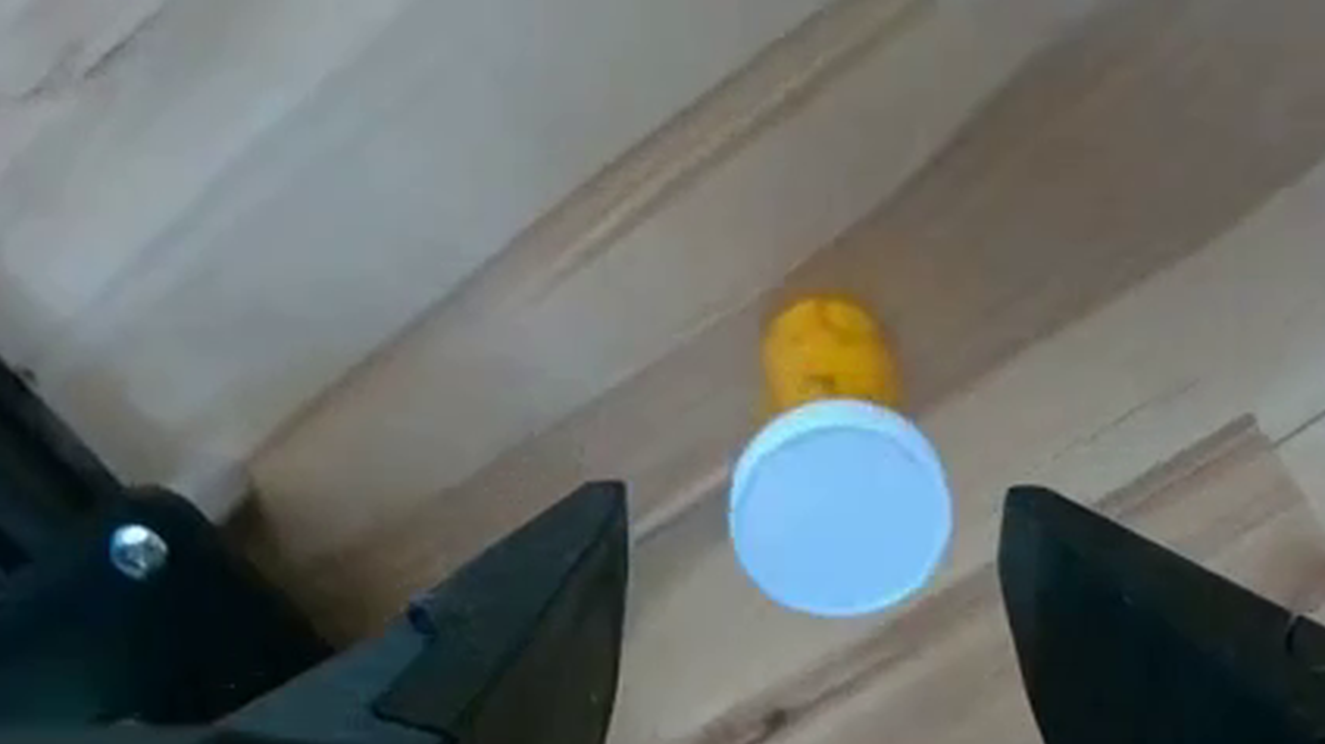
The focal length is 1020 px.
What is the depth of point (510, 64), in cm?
15.6
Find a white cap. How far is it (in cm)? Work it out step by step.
Position in the image: (842, 489)
Edges: (729, 507), (951, 507)
Size in the image = 951 - 729 = 222 px
Actual size ~ 2.5 cm
Depth = focal length * actual size / size in the image = 1020 * 2.5 / 222 = 11.5 cm
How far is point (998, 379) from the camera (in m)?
0.170
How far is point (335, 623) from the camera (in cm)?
19.0
